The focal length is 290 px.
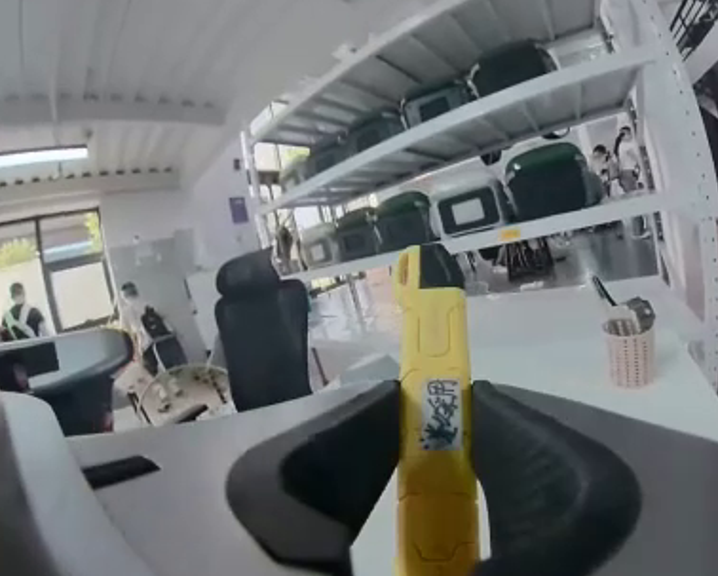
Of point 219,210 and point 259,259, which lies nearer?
point 259,259

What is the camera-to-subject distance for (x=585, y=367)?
1.498 ft

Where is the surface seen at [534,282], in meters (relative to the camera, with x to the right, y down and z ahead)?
(2.084, -0.019, 3.046)

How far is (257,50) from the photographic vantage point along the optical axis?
6.820 ft

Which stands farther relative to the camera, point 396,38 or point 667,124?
point 396,38

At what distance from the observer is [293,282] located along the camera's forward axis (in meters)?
1.199

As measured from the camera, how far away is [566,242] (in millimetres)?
4169

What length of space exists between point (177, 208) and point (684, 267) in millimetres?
5797

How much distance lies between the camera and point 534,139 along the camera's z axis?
1214 mm

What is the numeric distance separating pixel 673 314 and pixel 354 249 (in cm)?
151.5

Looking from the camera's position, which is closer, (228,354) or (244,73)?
(228,354)

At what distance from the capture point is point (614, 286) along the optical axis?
3.582 feet

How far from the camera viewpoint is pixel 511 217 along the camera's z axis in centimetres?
100.2

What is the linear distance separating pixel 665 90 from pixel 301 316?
153.4 centimetres

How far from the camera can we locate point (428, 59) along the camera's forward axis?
3.671ft

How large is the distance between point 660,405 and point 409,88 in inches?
68.65

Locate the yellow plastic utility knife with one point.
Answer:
(430,324)

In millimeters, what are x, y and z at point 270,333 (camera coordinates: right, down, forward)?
(-367, 191, 1228)
